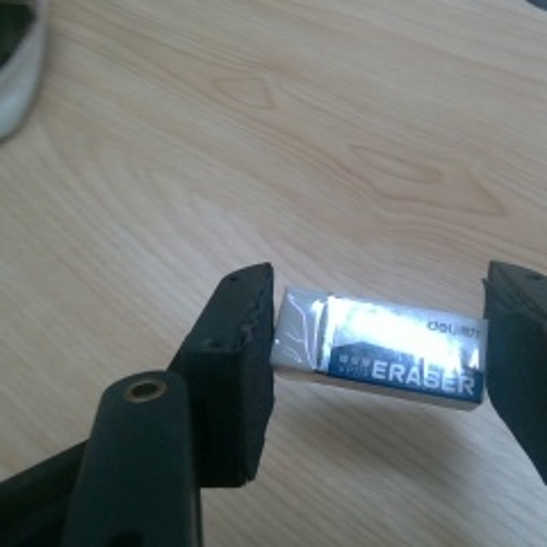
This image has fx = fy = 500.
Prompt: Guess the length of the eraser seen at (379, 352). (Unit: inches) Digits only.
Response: 1.4

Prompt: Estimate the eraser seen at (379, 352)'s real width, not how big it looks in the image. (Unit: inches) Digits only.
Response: 0.6

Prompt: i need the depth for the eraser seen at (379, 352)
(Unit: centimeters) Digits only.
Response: 8.3

